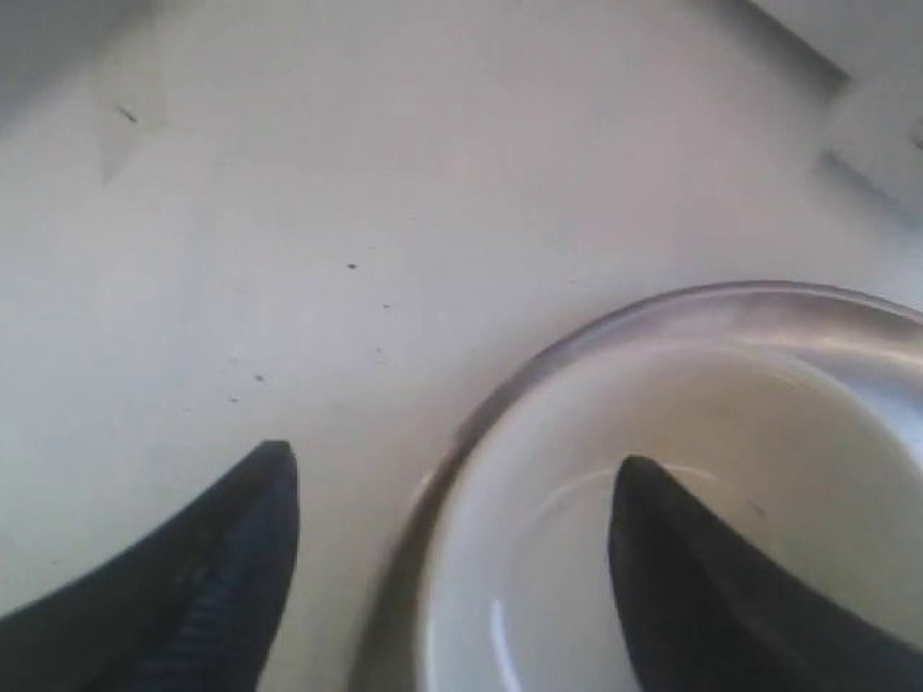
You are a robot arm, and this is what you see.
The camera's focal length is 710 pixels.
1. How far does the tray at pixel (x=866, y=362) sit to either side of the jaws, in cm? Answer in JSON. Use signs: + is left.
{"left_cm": -11.7}
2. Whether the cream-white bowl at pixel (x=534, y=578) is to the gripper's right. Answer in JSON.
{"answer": true}
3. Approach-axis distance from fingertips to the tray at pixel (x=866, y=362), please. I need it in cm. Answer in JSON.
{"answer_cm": 8.3}
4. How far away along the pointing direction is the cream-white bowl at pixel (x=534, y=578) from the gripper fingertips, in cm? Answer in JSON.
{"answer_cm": 4.8}
